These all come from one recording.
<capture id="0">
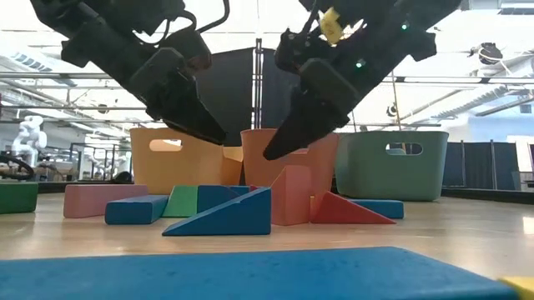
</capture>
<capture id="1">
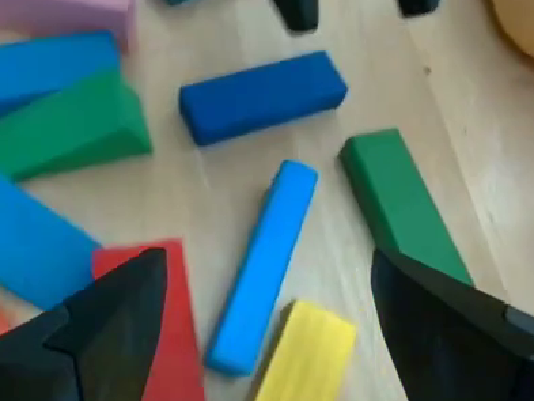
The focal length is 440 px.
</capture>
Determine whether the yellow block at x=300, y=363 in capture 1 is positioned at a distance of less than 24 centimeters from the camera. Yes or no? Yes.
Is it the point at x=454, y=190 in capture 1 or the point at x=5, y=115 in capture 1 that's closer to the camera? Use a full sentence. When the point at x=454, y=190 in capture 1 and the point at x=5, y=115 in capture 1 are compared by distance to the camera, the closer is the point at x=5, y=115 in capture 1.
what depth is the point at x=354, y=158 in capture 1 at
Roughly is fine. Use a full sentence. The camera is separated from the point at x=354, y=158 in capture 1 by 19 centimeters.
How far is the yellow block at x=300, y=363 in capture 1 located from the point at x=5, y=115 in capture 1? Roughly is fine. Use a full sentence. Measured point to point, the yellow block at x=300, y=363 in capture 1 and the point at x=5, y=115 in capture 1 are 15 centimeters apart.
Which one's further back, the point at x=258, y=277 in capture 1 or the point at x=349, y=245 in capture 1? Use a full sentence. Between the point at x=258, y=277 in capture 1 and the point at x=349, y=245 in capture 1, the greater distance from the camera belongs to the point at x=349, y=245 in capture 1.
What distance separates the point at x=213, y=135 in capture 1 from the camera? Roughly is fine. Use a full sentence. The z-distance from the camera to the point at x=213, y=135 in capture 1 is 18 centimeters.
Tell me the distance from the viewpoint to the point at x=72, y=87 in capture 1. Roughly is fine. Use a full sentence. The photo places the point at x=72, y=87 in capture 1 at a depth of 17 centimeters.
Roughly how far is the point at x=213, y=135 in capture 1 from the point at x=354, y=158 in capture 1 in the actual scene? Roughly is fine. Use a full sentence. The straight-line distance between the point at x=213, y=135 in capture 1 and the point at x=354, y=158 in capture 1 is 6 centimeters.
